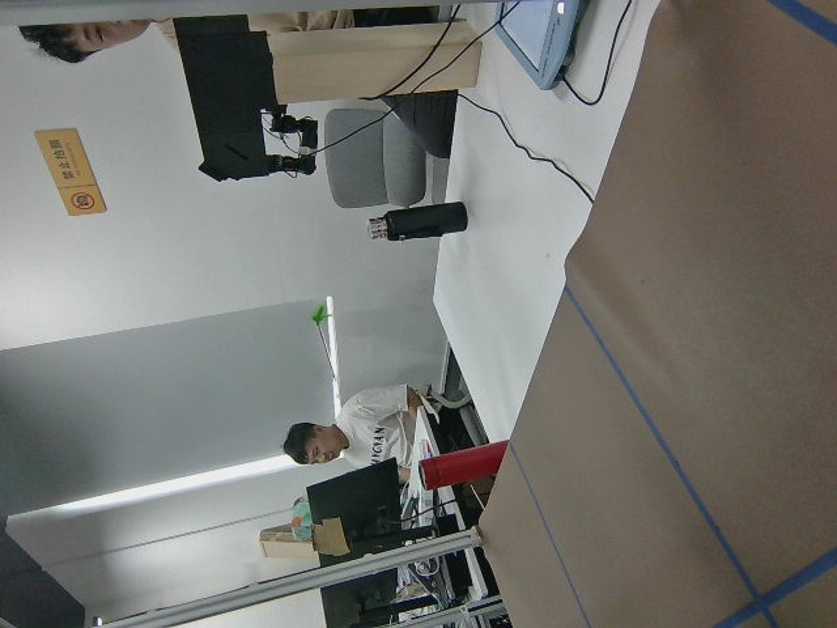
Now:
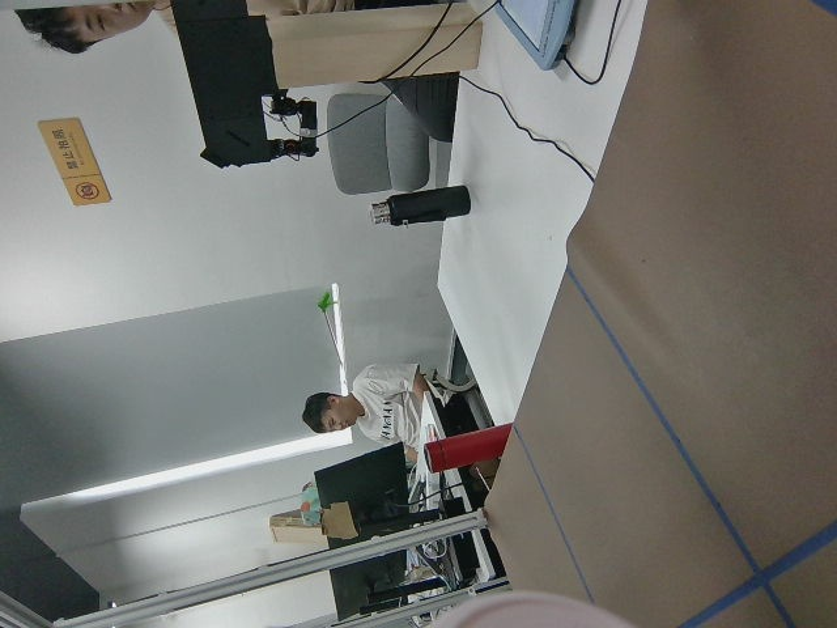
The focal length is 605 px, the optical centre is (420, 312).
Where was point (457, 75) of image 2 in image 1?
[455, 93]
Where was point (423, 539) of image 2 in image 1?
[415, 557]
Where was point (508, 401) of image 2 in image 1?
[503, 418]
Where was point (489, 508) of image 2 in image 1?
[483, 526]
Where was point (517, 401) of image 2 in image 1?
[513, 418]
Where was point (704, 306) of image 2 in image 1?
[703, 329]
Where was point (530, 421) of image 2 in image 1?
[526, 440]
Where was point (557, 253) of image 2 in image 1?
[555, 271]
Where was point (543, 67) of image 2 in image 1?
[542, 87]
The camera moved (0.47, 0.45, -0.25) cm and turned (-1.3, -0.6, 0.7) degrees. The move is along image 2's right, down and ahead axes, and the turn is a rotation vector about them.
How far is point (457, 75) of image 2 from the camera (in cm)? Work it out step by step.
In image 1: (455, 93)
Lens distortion: small
With the camera's turn undone = (455, 93) rotated by (1.3, 0.6, -0.7) degrees = (459, 77)
Shift in x = 459 - 457 = 2 px, too small to triangulate
Estimated depth ≈ 137.9 cm
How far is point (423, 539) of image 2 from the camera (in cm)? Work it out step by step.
In image 1: (415, 557)
Lens distortion: small
With the camera's turn undone = (415, 557) rotated by (1.3, 0.6, -0.7) degrees = (424, 541)
Shift in y = 541 - 539 = 2 px, too small to triangulate
Estimated depth ≈ 129.6 cm
